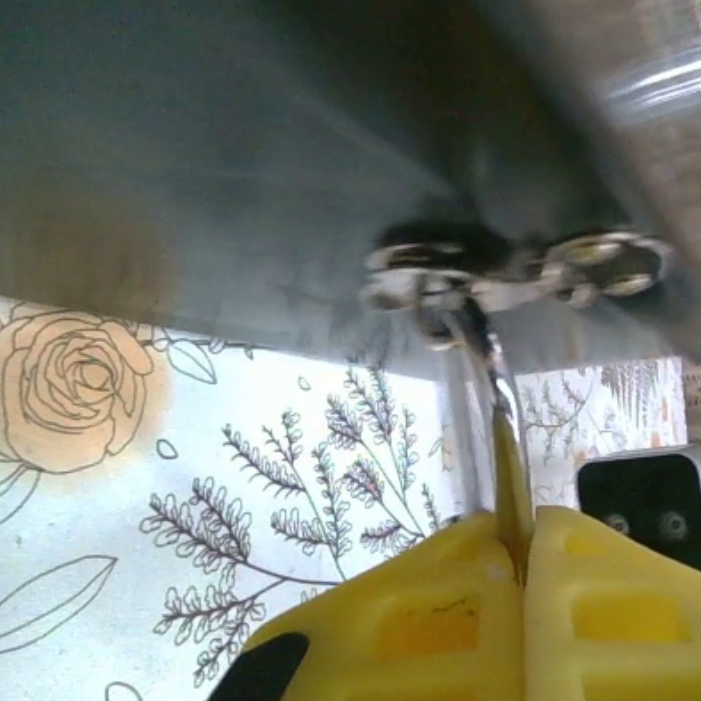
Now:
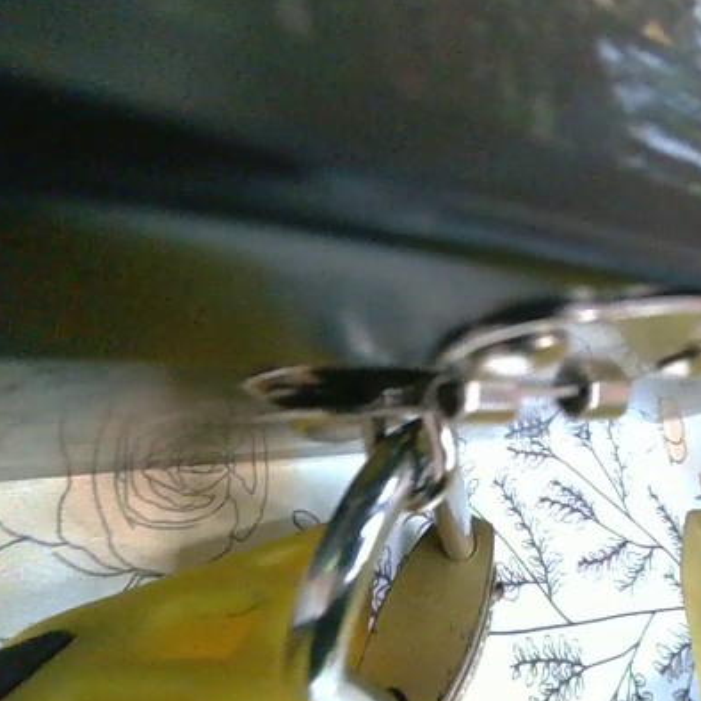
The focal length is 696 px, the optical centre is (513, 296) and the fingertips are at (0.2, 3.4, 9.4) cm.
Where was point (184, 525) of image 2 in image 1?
[70, 431]
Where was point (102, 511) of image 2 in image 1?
[4, 403]
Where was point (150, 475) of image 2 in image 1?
[50, 379]
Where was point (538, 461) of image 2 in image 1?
[349, 443]
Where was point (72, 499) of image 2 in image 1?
out of view
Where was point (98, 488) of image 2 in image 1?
[6, 382]
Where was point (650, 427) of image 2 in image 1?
[434, 434]
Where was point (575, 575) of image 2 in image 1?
[358, 544]
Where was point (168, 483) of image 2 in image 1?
[63, 389]
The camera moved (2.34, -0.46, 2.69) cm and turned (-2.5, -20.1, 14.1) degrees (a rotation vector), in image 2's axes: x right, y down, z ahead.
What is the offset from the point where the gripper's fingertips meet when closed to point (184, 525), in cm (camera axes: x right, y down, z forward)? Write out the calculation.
Match in image 1: (70, 431)
Lens distortion: small
Without the rotation = (70, 431) rotated by (2.5, 20.1, -14.1) degrees = (395, 446)
Parallax in x = 395 - 184 = 211 px
Pixels from centre = 395 - 513 = -118 px
Depth = (focal length * move right - pixels from centre * move ahead) / parallax = (696 * 2.34 - (-118) * 2.69) / 211 = (1628.64 - (-317.42)) / 211 = 1946.06 / 211 = 9.2 cm
Right of the camera = (x - centre x) * depth / focal length = (184 - 513) * 9.2 / 696 = -4.3 cm
Down from the camera = (y - centre y) * depth / focal length = (525 - 296) * 9.2 / 696 = 3.0 cm
Offset = (right, down, depth) - fingertips = (-4.3, 3.0, 9.2) - (0.2, 3.4, 9.4) = (-4.5, -0.4, -0.2) cm
Would closing now pinch that exact spot? maybe
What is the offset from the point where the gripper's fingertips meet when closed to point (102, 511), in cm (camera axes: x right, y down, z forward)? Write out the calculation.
Match in image 1: (4, 403)
Lens distortion: small
Without the rotation = (4, 403) rotated by (2.5, 20.1, -14.1) degrees = (342, 432)
Parallax in x = 342 - 102 = 240 px
Pixels from centre = 342 - 513 = -171 px
Depth = (focal length * move right - pixels from centre * move ahead) / parallax = (696 * 2.34 - (-171) * 2.69) / 240 = (1628.64 - (-459.99)) / 240 = 2088.63 / 240 = 8.7 cm
Right of the camera = (x - centre x) * depth / focal length = (102 - 513) * 8.7 / 696 = -5.1 cm
Down from the camera = (y - centre y) * depth / focal length = (511 - 296) * 8.7 / 696 = 2.7 cm
Offset = (right, down, depth) - fingertips = (-5.1, 2.7, 8.7) - (0.2, 3.4, 9.4) = (-5.3, -0.7, -0.7) cm
Would closing now pinch that exact spot? no
